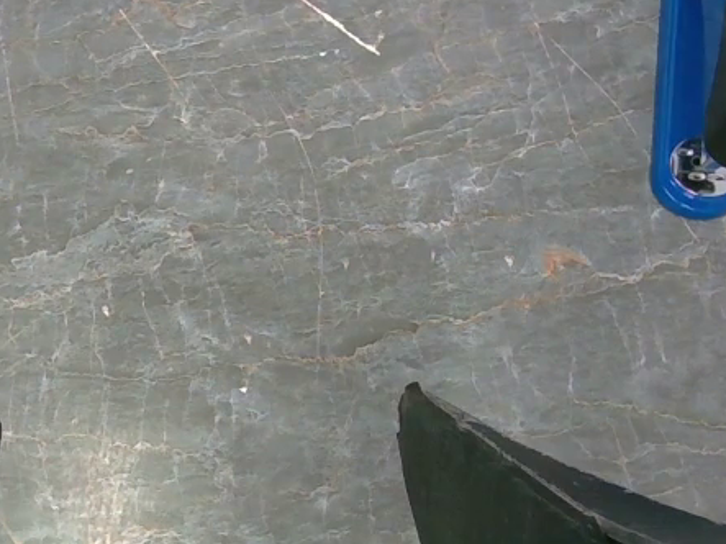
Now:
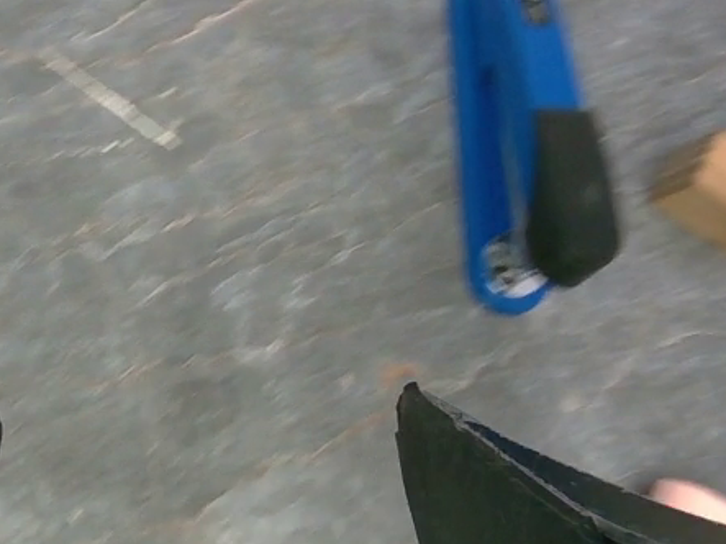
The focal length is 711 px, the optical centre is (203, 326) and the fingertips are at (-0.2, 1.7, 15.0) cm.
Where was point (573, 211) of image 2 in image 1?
out of view
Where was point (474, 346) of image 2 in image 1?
[652, 244]
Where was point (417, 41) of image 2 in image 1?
out of view
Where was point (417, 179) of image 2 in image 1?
[610, 88]
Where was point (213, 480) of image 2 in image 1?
[369, 329]
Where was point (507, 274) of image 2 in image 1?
[696, 175]
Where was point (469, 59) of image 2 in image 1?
out of view
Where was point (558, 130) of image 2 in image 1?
out of view
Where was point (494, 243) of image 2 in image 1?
[683, 146]
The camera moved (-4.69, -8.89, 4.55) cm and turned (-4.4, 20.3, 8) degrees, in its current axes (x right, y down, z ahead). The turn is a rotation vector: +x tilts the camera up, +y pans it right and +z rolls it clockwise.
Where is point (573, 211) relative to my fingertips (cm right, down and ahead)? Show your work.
In image 1: out of view, so can't triangulate
Estimated depth ≈ 25.3 cm
Right of the camera = (x − centre x) × depth / focal length = (573 − 203) × 25.3 / 711 = 13.2 cm
Down from the camera = (y − centre y) × depth / focal length = (211 − 326) × 25.3 / 711 = -4.1 cm
From the fingertips = (right, down, depth) − fingertips = (13.2, -4.1, 25.3) − (-0.2, 1.7, 15.0) = (13.4, -5.8, 10.3) cm
Is that point where the fingertips would close? no
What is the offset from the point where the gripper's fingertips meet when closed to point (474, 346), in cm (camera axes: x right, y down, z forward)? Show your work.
In image 1: (652, 244)
Lens distortion: small
Without the rotation = (652, 244) rotated by (4.4, -20.3, -8) degrees = (341, 164)
Disparity in y = 164 − 346 = -182 px
Pixels from centre = 164 − 326 = -162 px
Depth = (focal length × move down − pixels from centre × move ahead) / disparity = (711 × (-8.89) − (-162) × 4.55) / (-182) = (-6320.79 − (-737.1)) / (-182) = -5583.69 / (-182) = 30.7 cm
Right of the camera = (x − centre x) × depth / focal length = (474 − 203) × 30.7 / 711 = 11.7 cm
Down from the camera = (y − centre y) × depth / focal length = (346 − 326) × 30.7 / 711 = 0.9 cm
From the fingertips = (right, down, depth) − fingertips = (11.7, 0.9, 30.7) − (-0.2, 1.7, 15.0) = (11.9, -0.8, 15.7) cm
Is that point where the fingertips would close? no
